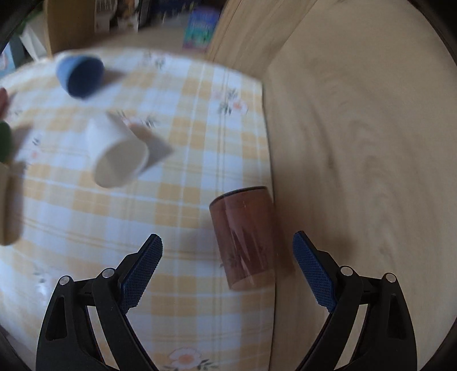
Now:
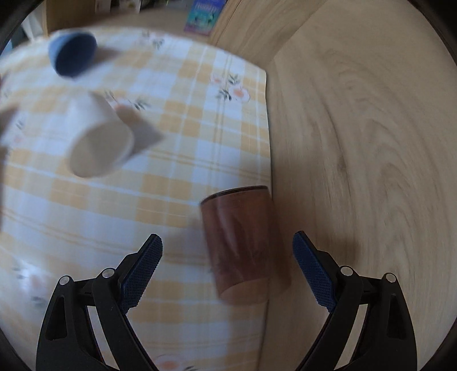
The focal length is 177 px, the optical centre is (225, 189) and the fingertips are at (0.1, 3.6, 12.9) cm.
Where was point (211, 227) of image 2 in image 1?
[220, 226]
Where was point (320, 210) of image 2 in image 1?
[316, 209]
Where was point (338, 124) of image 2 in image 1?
[326, 127]
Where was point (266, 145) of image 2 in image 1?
[265, 151]
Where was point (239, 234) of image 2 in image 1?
[246, 232]
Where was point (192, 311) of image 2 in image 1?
[206, 304]
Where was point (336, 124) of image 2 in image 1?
[324, 127]
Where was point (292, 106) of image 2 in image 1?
[286, 114]
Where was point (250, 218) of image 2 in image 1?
[253, 215]
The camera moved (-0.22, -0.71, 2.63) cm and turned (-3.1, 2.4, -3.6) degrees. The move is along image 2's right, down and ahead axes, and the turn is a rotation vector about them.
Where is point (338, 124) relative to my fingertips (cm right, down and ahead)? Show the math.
In image 1: (326, 127)
Lens distortion: too large to triangulate
Estimated depth ≈ 14.4 cm
Right of the camera ≈ 11.5 cm
Down from the camera ≈ -6.6 cm
From the fingertips = (right, down, depth) - fingertips = (11.5, -6.6, 14.4) - (0.1, 3.6, 12.9) = (11.4, -10.2, 1.5) cm
Between the fingers? no
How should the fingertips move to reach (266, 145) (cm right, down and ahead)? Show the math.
In image 1: (265, 151)
Lens distortion: small
Without the rotation = (265, 151) rotated by (3.1, -2.4, 3.6) degrees = (260, 144)
Shift in x = 260 - 266 = -6 px, too small to triangulate
Estimated depth ≈ 24.3 cm
Right of the camera ≈ 5.8 cm
Down from the camera ≈ -6.4 cm
From the fingertips = (right, down, depth) - fingertips = (5.8, -6.4, 24.3) - (0.1, 3.6, 12.9) = (5.7, -10.0, 11.4) cm
Between the fingers? no
